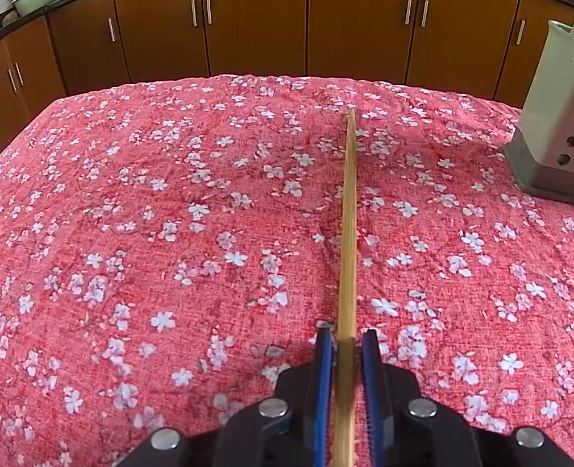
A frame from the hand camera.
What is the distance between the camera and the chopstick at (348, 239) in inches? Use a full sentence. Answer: Looking through the camera, the chopstick at (348, 239) is about 6 in away.
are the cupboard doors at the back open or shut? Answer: shut
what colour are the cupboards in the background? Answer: brown
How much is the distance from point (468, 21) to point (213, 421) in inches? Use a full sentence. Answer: The segment joining point (468, 21) and point (213, 421) has a length of 53 in.
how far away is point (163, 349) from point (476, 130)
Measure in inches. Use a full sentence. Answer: Measured point to point, point (476, 130) and point (163, 349) are 10 in apart.
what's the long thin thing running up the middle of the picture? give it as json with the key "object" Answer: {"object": "wooden stick"}
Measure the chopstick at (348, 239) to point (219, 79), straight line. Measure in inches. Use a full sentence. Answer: The chopstick at (348, 239) and point (219, 79) are 9 in apart.
